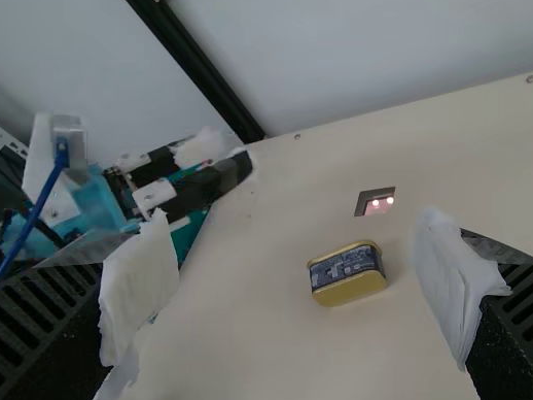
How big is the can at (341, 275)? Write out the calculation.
Actual size ≈ 9.4 cm
Opposite edges: (312, 286), (381, 261)
Size in pixels = √((381 − 312)² + (286 − 261)²) = 73 px
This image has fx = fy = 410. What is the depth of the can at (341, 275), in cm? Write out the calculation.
Depth = focal length × actual size / size in pixels = 410 × 9.4 / 73 = 52.8 cm
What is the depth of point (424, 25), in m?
0.641
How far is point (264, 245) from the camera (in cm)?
70.2
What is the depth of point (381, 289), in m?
0.532
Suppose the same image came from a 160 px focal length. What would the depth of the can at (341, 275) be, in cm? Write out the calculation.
Depth = focal length × actual size / size in pixels = 160 × 9.4 / 73 = 20.6 cm
